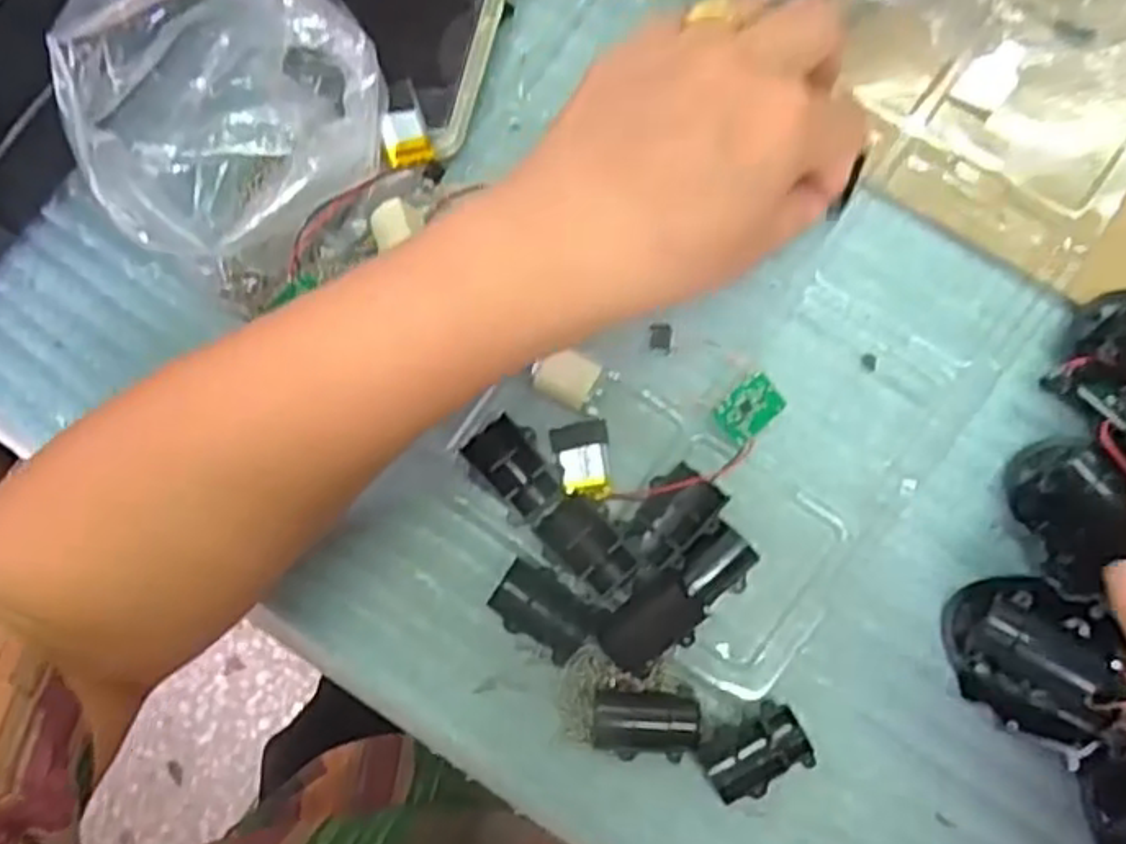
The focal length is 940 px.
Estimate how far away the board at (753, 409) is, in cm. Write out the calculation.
Edge pixels: (721, 434), (774, 384)
Physical span ≈ 2.7 cm
Span in the image = √((774 − 721)² + (434 − 384)²) = 73 px
Depth = focal length × physical span ÷ span in the image = 940 × 2.7 ÷ 73 = 34.8 cm
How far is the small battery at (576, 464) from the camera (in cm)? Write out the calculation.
Edge pixels: (592, 418), (592, 499)
Physical span ≈ 3.1 cm
Span in the image = 499 − 418 = 81 px
Depth = focal length × physical span ÷ span in the image = 940 × 3.1 ÷ 81 = 36.0 cm
